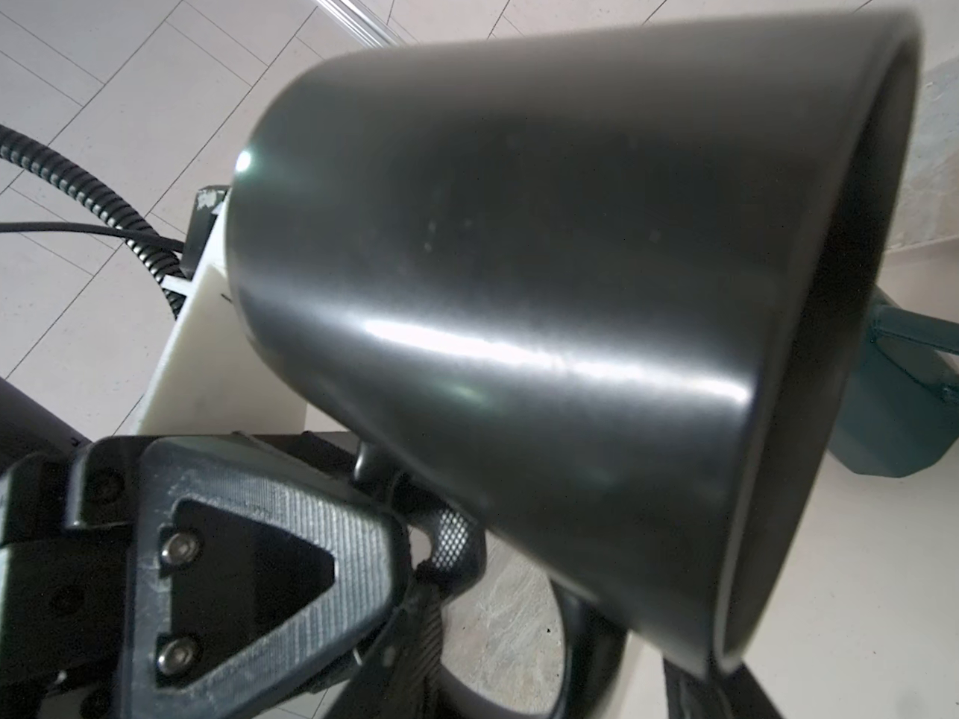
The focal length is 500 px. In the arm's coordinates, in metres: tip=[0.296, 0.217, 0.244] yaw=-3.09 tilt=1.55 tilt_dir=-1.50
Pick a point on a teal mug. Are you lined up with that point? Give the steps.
Teal mug: pixel (926, 403)
Going straight down, the gripper lands: below the image
Error right in the image ≈ 0.071 m
Error up in the image ≈ 0.153 m
Image right, in the arm's axes = (cos(yaw), sin(yaw)) = (cos(-3.09), sin(-3.09)) = (-0.999, -0.052)
Image up, in the arm's axes = (-sin(yaw), cos(yaw)) = (0.052, -0.999)
Move = error right · image right + error up · image up = 0.071 · (-0.999, -0.052) + 0.153 · (0.052, -0.999) = (-0.063, -0.157) m
New position = tip + move = (0.296, 0.217) + (-0.063, -0.157) = (0.233, 0.060) m
Distance to move = √((-0.063)² + (-0.157)²) = 0.169 m
Lined up (within 0.02 m)? 0.169 ≥ 0.02, so no
